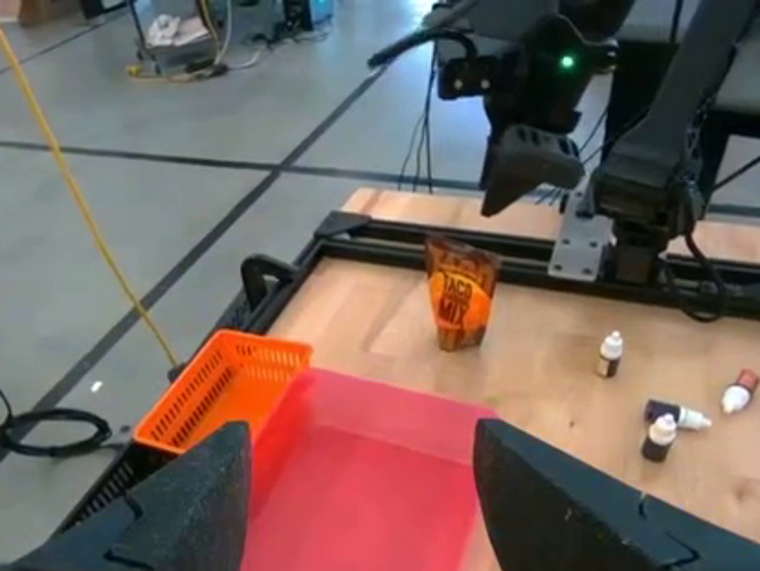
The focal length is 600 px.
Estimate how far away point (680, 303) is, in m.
0.608
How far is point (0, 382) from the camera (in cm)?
200.1
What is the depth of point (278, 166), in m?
2.917
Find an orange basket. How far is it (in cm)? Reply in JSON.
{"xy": [228, 388], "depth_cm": 61.6}
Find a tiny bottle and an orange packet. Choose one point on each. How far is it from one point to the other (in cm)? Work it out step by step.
Tiny bottle: pixel (663, 430), depth ≈ 47.1 cm
Orange packet: pixel (459, 265), depth ≈ 56.5 cm
Difference in the image plane ≈ 19.9 cm
Depth difference = 56.5 - 47.1 = 9.4 cm
Total distance = sqrt(difference in the image plane^2 + depth difference^2) = sqrt(19.9^2 + 9.4^2) = 22.0 cm
